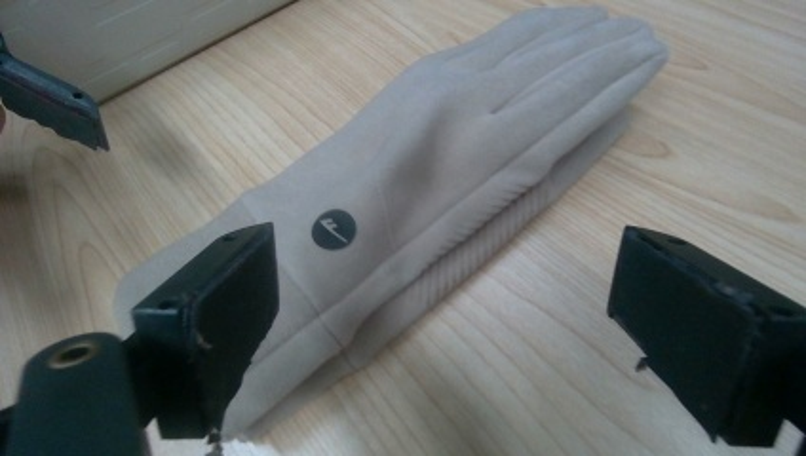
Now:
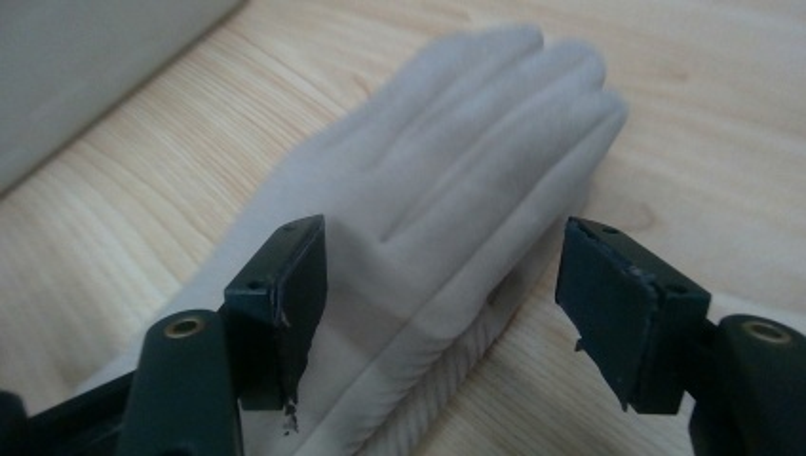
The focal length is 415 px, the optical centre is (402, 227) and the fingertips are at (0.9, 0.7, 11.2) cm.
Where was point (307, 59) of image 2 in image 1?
[411, 15]
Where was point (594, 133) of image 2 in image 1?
[644, 65]
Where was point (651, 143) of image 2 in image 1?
[673, 106]
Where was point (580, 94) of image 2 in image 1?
[639, 41]
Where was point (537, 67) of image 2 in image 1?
[604, 29]
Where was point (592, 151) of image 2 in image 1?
[640, 77]
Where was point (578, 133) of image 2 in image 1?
[634, 64]
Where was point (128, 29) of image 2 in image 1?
out of view
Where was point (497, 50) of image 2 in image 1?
[574, 15]
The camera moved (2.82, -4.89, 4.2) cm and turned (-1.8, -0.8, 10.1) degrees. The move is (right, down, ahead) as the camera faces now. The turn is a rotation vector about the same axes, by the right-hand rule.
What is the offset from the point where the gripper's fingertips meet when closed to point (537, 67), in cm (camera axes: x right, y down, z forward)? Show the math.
Same point in image 1: (604, 29)
Lens distortion: small
With the camera's turn undone = (604, 29) rotated by (1.8, 0.8, -10.1) degrees = (575, -22)
Parallax in y = -22 - 67 = -89 px
Pixels from centre = -22 - 227 = -249 px
Depth = (focal length · move down - pixels from centre · move ahead) / parallax = (415 · (-4.89) - (-249) · 4.2) / (-89) = (-2029.35 - (-1045.8)) / (-89) = -983.55 / (-89) = 11.1 cm
Right of the camera = (x - centre x) · depth / focal length = (537 - 402) · 11.1 / 415 = 3.6 cm
Down from the camera = (y - centre y) · depth / focal length = (67 - 227) · 11.1 / 415 = -4.3 cm
Offset = (right, down, depth) - fingertips = (3.6, -4.3, 11.1) - (0.9, 0.7, 11.2) = (2.7, -5.0, -0.1) cm
Between the fingers? no
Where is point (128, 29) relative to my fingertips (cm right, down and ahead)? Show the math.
Same point in image 1: out of view, so can't triangulate
Depth ≈ 20.9 cm
Right of the camera ≈ -14.0 cm
Down from the camera ≈ -10.1 cm
Offset = (right, down, depth) - fingertips = (-14.0, -10.1, 20.9) - (0.9, 0.7, 11.2) = (-14.9, -10.8, 9.7) cm
Between the fingers? no
